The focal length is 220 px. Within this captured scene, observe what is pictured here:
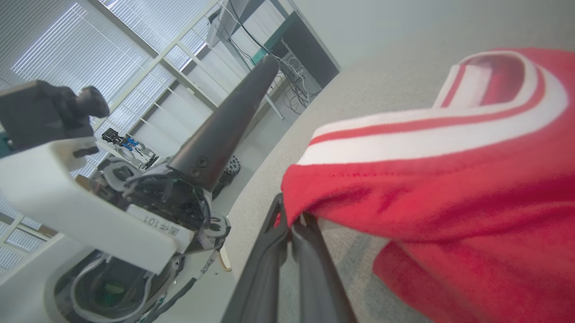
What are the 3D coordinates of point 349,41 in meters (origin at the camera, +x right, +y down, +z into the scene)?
(0.215, -0.476, 0.754)

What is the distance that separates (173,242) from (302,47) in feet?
4.754

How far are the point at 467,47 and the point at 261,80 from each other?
0.239 m

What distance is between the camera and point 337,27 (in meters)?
0.737

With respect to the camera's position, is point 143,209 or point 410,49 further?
point 410,49

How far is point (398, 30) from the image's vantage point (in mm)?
623

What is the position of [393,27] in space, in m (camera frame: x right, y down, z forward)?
(0.308, -0.437, 0.625)

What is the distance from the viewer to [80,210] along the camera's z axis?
86mm

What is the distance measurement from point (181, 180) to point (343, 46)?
862 mm

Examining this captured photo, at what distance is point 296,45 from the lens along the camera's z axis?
1292 mm

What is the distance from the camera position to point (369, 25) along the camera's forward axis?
665 mm

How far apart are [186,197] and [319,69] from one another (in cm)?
146.1

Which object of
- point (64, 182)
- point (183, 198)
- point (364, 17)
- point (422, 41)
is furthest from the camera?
point (364, 17)

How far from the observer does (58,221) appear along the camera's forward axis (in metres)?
0.084

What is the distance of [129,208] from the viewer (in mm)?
98

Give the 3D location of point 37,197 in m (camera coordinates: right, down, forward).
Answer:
(-0.096, 0.007, 0.081)

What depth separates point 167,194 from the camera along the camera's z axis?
108 millimetres

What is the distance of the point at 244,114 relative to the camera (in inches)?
4.58

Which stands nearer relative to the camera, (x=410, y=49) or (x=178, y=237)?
(x=178, y=237)

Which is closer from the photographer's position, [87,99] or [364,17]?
[87,99]

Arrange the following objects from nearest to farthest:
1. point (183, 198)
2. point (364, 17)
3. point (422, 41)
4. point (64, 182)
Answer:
point (64, 182) < point (183, 198) < point (422, 41) < point (364, 17)

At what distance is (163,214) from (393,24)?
2.549 feet

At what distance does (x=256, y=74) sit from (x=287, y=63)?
1437 mm
